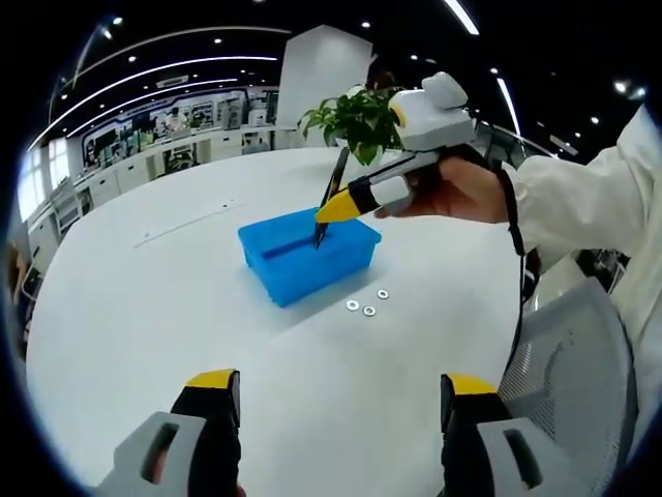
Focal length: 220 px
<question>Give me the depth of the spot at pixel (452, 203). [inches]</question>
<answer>Looks like 8.1 in.</answer>
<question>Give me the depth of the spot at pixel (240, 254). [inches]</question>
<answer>Looks like 12.4 in.</answer>
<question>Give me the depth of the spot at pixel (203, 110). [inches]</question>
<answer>Looks like 146.1 in.</answer>
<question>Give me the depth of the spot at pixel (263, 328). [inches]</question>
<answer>Looks like 8.8 in.</answer>
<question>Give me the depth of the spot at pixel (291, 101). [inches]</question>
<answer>Looks like 89.8 in.</answer>
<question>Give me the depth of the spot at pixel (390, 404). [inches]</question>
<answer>Looks like 6.9 in.</answer>
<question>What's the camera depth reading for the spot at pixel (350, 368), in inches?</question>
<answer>8.0 in.</answer>
